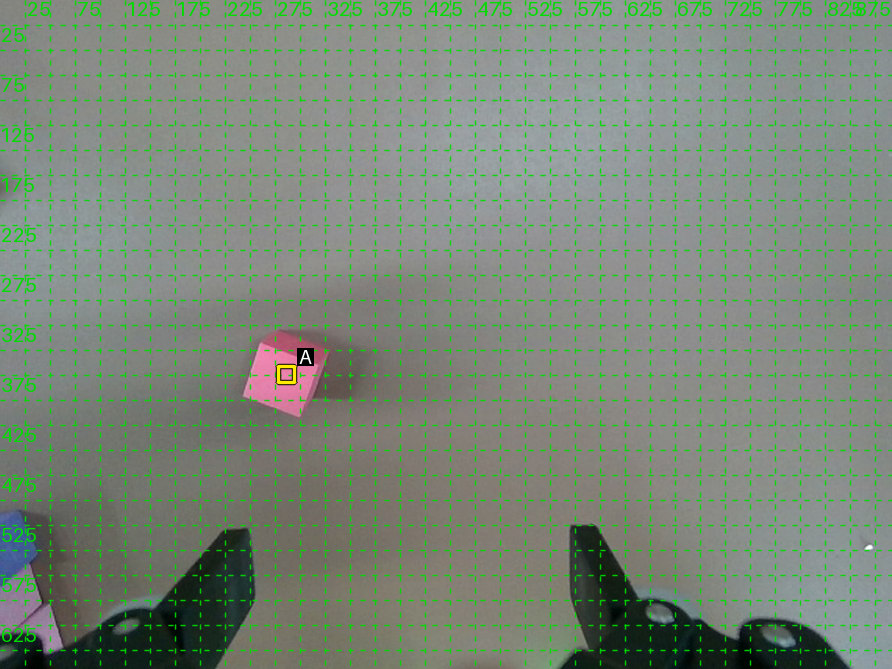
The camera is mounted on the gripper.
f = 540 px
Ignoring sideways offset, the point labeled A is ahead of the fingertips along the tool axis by 35.6 cm.
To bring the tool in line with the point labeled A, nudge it left.
